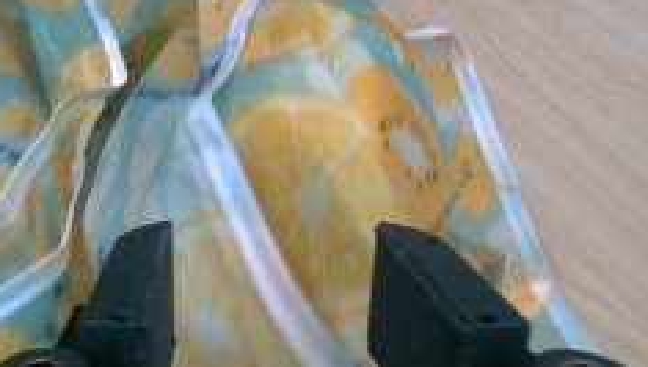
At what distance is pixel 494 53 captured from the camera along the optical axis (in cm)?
38.0

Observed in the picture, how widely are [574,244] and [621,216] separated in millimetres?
33

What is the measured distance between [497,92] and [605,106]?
0.058 m

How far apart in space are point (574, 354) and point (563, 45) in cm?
35.5

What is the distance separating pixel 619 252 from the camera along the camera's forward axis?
287 millimetres

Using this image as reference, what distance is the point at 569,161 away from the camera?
32.4 cm

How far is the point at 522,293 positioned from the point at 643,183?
111 millimetres

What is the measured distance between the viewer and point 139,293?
0.076 m

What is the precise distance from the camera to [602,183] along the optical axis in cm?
31.6

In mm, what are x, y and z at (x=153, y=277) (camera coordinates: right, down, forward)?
(-24, 13, 82)

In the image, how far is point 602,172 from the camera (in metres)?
0.322

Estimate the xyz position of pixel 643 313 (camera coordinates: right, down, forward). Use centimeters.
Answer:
(12.9, 5.4, 26.6)

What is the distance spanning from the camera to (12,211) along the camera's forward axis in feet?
0.641

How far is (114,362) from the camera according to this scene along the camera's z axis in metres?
0.068
